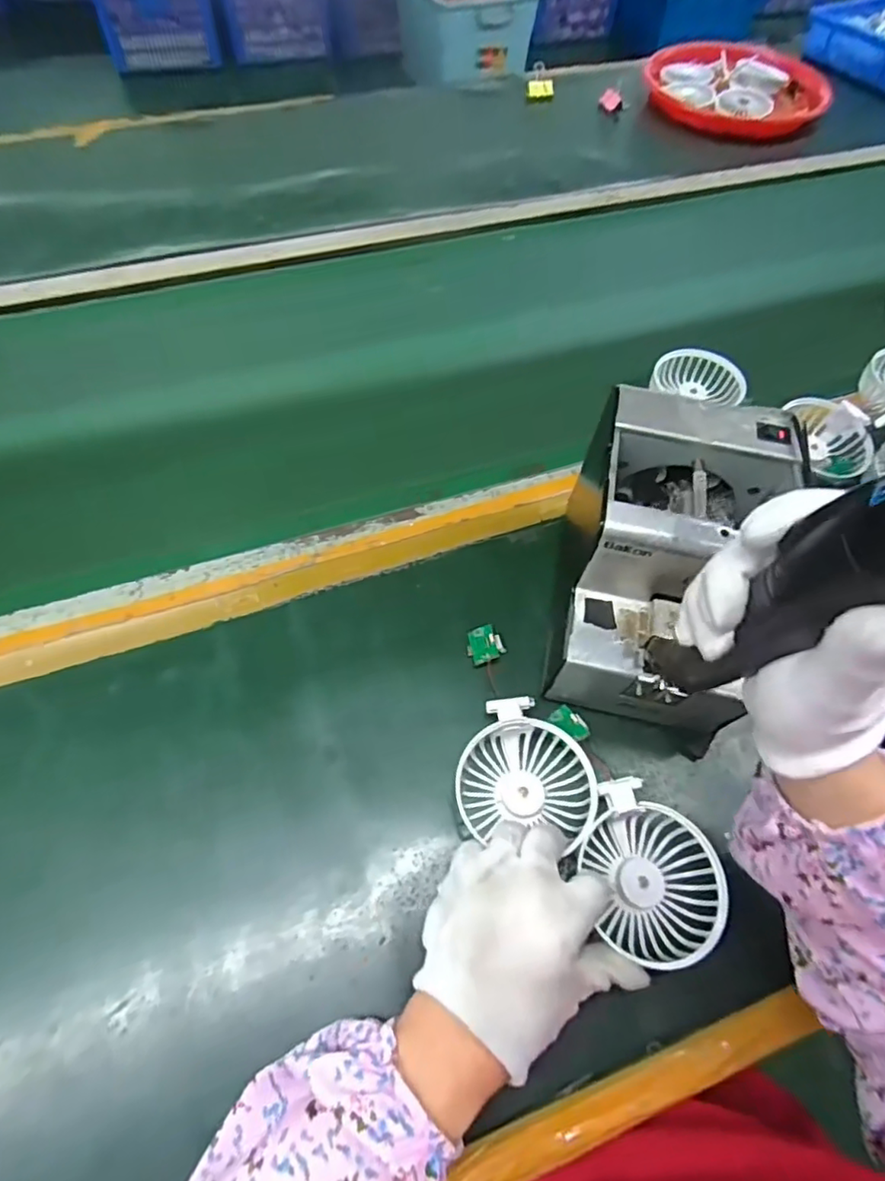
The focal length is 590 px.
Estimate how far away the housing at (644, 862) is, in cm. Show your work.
Endpoints: (640, 779), (642, 966)
Actual size ≈ 11.7 cm
Apparent size = √((642 - 640)² + (966 - 779)²) = 187 px
Depth = focal length · actual size / apparent size = 590 · 11.7 / 187 = 36.9 cm
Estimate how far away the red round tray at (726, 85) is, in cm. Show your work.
Endpoints: (646, 88), (832, 96)
Actual size ≈ 28.1 cm
Apparent size = √((832 - 646)² + (96 - 88)²) = 186 px
Depth = focal length · actual size / apparent size = 590 · 28.1 / 186 = 89.1 cm
